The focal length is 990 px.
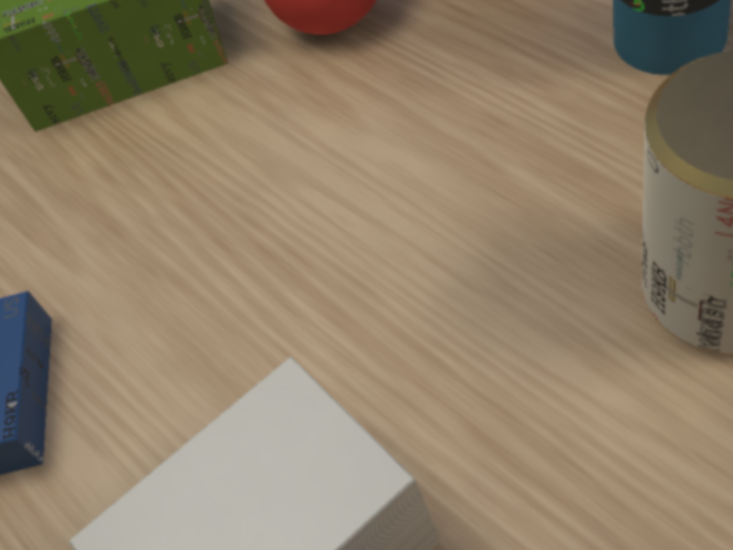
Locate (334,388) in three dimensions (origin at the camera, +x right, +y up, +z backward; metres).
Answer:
(-0.015, -0.052, -0.448)

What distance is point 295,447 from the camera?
1.200 ft

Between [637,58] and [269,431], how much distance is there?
0.950 feet

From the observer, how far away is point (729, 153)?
34.0 cm

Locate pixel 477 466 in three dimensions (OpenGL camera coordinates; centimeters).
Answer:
(4.6, -8.0, -41.1)

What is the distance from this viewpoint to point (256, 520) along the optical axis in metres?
0.352

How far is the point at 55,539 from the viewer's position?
17.06 inches

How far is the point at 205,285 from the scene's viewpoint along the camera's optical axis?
0.500m

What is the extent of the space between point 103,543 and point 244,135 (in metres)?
0.267

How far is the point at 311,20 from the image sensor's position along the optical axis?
562mm

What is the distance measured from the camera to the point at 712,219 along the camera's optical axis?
34.8cm

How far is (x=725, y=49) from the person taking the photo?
0.520 metres

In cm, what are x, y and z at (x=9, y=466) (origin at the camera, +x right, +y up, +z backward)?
(-16.3, -8.7, -45.3)

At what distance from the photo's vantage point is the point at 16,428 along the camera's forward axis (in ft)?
1.441
